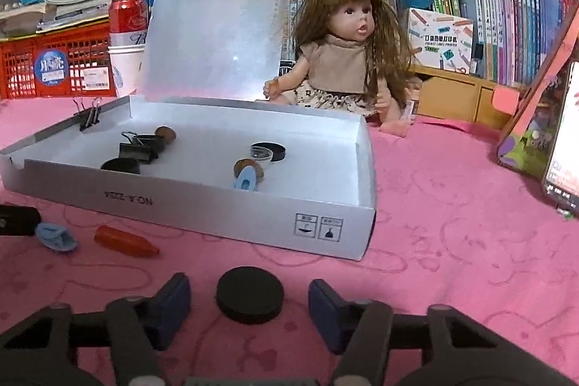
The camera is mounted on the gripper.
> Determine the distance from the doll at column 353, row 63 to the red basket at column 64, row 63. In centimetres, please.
Approximately 55.4 centimetres.
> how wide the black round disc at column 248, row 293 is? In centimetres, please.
About 3.3 centimetres, judging by the image.
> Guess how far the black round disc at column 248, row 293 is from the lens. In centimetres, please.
Somewhere near 16.7 centimetres.
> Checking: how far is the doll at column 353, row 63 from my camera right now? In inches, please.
Depth: 18.1 inches.
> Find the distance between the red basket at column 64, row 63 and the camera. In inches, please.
24.1 inches, roughly.
